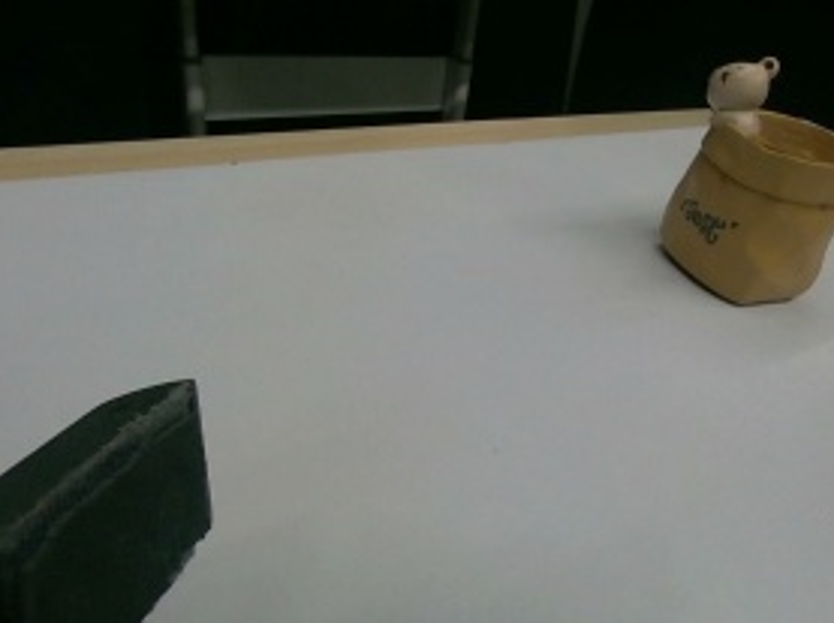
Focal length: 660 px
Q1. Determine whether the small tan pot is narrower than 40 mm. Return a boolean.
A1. false

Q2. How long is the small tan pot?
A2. My estimate is 104 mm.

